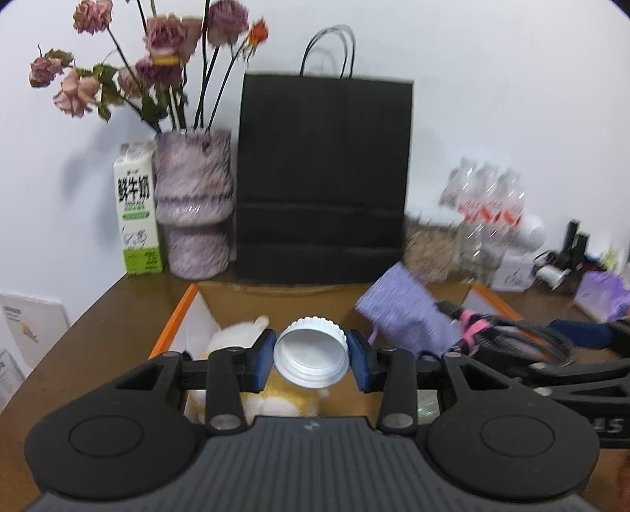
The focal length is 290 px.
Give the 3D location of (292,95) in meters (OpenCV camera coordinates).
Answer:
(-0.029, -0.241, 0.374)

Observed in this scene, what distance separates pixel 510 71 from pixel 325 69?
0.414m

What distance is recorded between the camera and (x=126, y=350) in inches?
11.15

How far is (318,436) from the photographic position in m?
0.054

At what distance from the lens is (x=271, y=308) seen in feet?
1.028

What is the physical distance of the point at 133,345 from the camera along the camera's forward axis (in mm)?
295

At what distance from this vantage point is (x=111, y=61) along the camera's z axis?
1.289ft

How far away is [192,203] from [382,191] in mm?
284

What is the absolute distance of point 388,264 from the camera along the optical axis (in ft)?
1.508

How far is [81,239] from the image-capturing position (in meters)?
0.540

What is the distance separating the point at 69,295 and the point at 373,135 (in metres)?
0.822

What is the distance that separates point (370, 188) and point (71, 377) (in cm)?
46.6

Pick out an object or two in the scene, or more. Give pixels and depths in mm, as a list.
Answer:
- open orange cardboard box [173,319]: 228 mm
- white screw cap [310,350]: 136 mm
- milk carton [138,208]: 430 mm
- black paper bag [323,177]: 416 mm

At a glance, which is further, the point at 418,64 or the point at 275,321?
the point at 418,64

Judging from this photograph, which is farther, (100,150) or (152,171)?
(100,150)

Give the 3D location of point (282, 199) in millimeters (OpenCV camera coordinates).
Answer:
(-44, -94, 426)

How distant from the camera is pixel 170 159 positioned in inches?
14.86

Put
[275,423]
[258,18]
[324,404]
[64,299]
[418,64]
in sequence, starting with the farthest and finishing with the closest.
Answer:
[64,299] → [418,64] → [258,18] → [324,404] → [275,423]
